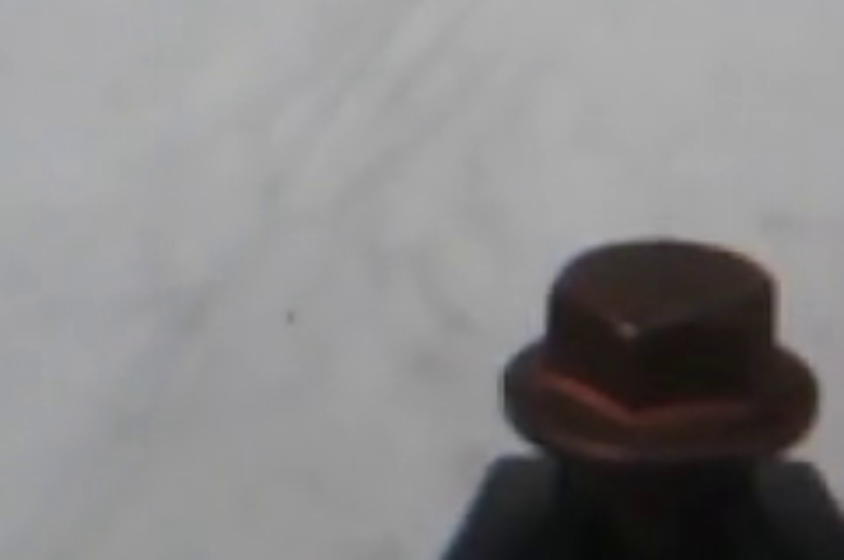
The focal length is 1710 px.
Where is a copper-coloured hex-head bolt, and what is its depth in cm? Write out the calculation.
Position in the image: (653, 365)
Edge pixels: (523, 351), (786, 351)
Apparent size = 786 - 523 = 263 px
Physical size: about 1.8 cm
Distance = focal length * physical size / apparent size = 1710 * 1.8 / 263 = 11.7 cm
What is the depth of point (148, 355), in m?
0.318
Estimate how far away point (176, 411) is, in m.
0.315
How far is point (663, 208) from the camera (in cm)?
31.2
